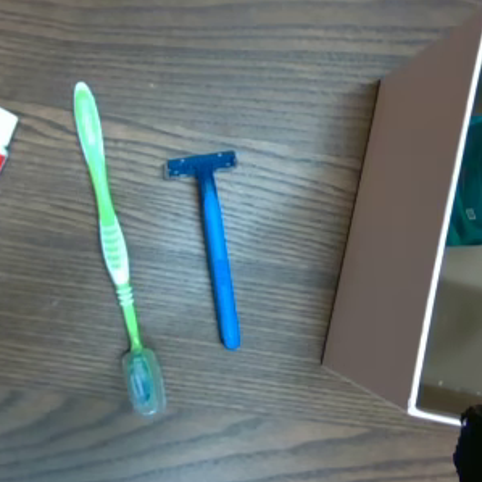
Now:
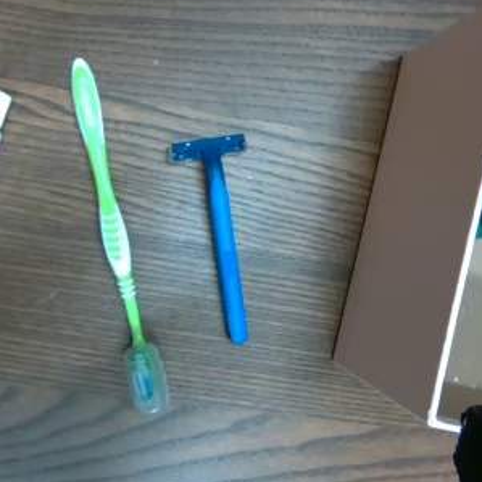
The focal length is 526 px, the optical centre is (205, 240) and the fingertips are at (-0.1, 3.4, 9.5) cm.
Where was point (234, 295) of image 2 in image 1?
[227, 303]
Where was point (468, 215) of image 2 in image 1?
[439, 219]
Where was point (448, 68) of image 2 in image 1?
[420, 88]
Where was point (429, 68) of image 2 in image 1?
[403, 90]
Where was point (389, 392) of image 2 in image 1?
[377, 393]
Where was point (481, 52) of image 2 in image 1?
[447, 73]
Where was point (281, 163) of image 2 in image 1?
[269, 178]
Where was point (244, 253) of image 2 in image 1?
[236, 263]
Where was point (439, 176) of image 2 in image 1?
[414, 186]
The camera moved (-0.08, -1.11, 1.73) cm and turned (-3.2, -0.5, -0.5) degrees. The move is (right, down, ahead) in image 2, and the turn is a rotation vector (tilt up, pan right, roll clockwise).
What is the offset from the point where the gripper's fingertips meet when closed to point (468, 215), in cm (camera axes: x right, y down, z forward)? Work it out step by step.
Same point in image 1: (439, 219)
Lens distortion: small
Without the rotation = (439, 219) rotated by (3.2, 0.5, 0.5) degrees = (446, 191)
Shift in y = 191 - 215 = -24 px
Pixels from centre = 191 - 240 = -49 px
Depth = (focal length * move down - pixels from centre * move ahead) / shift = (526 * (-1.11) - (-49) * 1.73) / (-24) = (-583.86 - (-84.77)) / (-24) = -499.09 / (-24) = 20.8 cm
Right of the camera = (x - centre x) * depth / focal length = (468 - 205) * 20.8 / 526 = 10.4 cm
Down from the camera = (y - centre y) * depth / focal length = (215 - 240) * 20.8 / 526 = -1.0 cm
From the fingertips = (right, down, depth) - fingertips = (10.4, -1.0, 20.8) - (-0.1, 3.4, 9.5) = (10.5, -4.4, 11.3) cm
Between the fingers? no
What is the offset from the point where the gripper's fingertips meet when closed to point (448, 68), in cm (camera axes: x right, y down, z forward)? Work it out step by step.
Same point in image 1: (420, 88)
Lens distortion: small, but the point shifts too little to triangulate reliably
Depth: about 25.0 cm
Right of the camera: about 11.7 cm
Down from the camera: about -8.2 cm
From the fingertips = (right, down, depth) - fingertips = (11.7, -8.2, 25.0) - (-0.1, 3.4, 9.5) = (11.8, -11.6, 15.5) cm
Between the fingers? no
